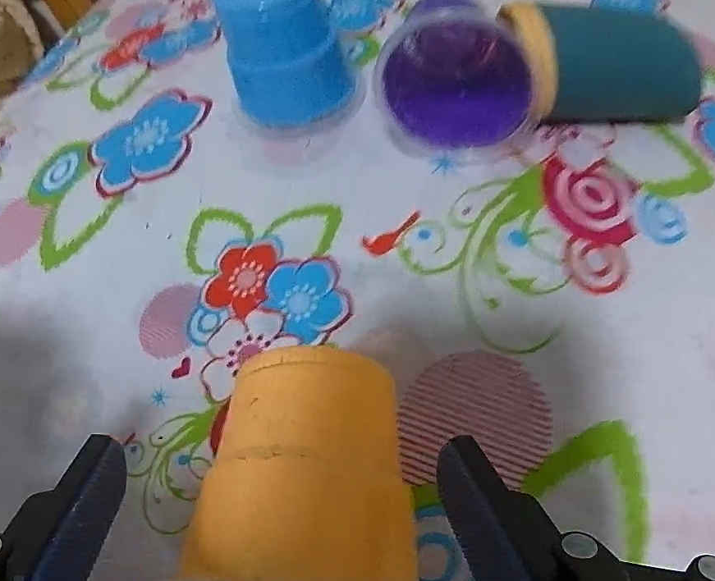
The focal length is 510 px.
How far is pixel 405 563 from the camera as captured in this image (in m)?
0.116

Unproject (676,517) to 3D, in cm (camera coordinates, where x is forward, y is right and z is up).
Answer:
(14.3, 12.0, -7.8)

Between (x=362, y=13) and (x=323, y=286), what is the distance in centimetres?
23.1

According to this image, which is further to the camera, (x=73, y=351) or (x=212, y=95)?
(x=212, y=95)

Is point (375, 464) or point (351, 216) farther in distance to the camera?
point (351, 216)

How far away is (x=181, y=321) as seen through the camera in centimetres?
21.4

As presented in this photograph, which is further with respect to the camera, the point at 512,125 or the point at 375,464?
the point at 512,125

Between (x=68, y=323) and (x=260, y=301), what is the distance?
103 mm

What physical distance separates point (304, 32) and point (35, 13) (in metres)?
0.772

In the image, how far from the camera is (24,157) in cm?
31.0

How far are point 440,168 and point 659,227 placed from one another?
110 millimetres

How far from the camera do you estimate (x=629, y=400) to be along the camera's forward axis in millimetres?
169

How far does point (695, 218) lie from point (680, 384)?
87 millimetres

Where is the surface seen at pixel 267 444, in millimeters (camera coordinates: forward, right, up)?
(122, -22, -39)

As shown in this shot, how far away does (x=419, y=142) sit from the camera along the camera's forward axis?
24.9 centimetres

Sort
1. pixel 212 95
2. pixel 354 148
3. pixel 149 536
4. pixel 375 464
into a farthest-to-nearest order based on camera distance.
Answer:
pixel 212 95 > pixel 354 148 > pixel 149 536 > pixel 375 464

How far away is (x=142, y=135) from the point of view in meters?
0.292

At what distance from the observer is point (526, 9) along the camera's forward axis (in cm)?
21.1

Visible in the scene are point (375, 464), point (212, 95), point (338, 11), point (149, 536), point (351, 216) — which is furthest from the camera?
point (338, 11)

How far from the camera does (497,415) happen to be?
17.5 centimetres

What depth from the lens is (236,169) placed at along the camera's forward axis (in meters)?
0.259

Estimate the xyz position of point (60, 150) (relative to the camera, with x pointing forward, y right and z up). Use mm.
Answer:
(304, -206, 103)

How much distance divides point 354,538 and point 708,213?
0.729 feet
